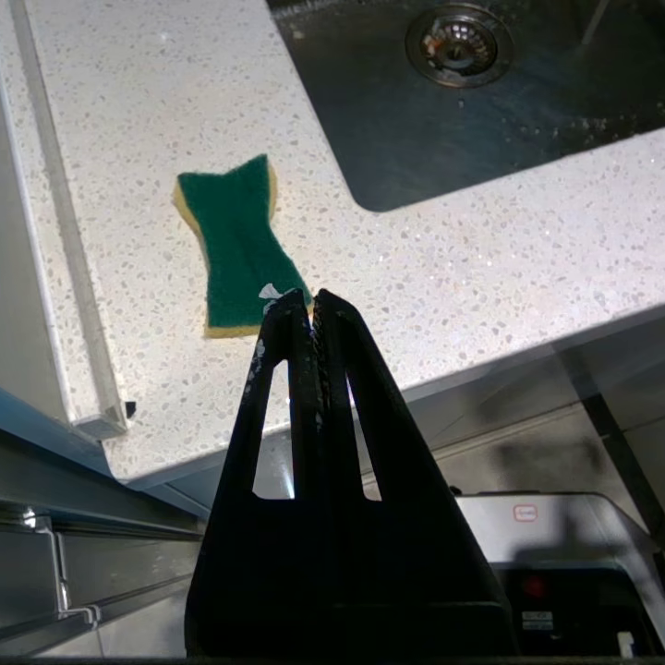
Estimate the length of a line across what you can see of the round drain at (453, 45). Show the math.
Physical span ≈ 11.8 cm
Endpoints: (406, 45), (513, 45)
Span in the image = 513 - 406 = 107 px
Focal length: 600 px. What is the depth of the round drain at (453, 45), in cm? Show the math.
Distance from the camera = focal length * physical span / span in the image = 600 * 11.8 / 107 = 66.2 cm
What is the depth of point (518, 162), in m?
0.615
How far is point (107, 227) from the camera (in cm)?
34.5
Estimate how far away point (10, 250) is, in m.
0.262
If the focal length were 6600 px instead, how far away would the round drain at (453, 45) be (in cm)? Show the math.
Distance from the camera = focal length * physical span / span in the image = 6600 * 11.8 / 107 = 727.9 cm
